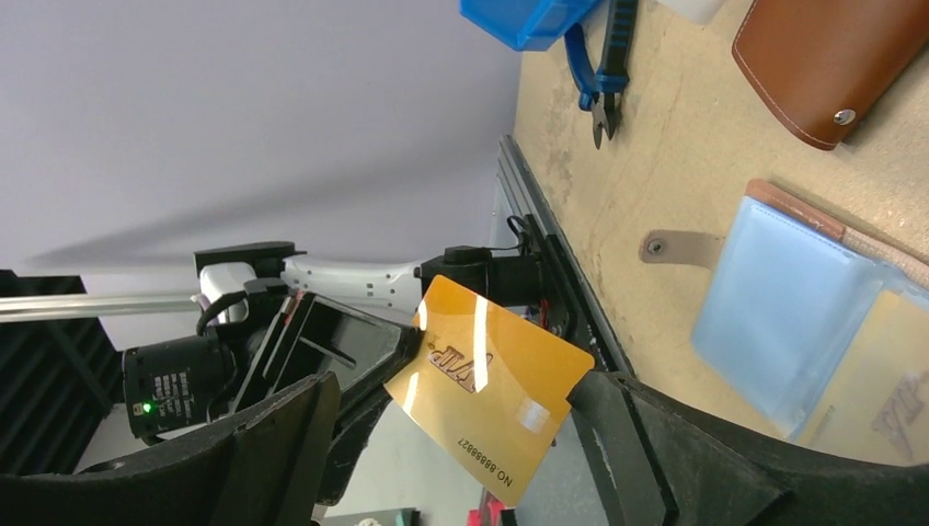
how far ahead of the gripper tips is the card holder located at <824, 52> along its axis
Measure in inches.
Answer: 4.2 inches.
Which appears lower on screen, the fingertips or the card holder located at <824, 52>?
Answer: The fingertips.
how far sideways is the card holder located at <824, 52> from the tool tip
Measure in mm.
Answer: Right 141 millimeters.
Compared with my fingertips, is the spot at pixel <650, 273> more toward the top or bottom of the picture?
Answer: Top.
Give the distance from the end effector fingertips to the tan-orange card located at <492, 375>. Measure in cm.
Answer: 1.8 centimeters.
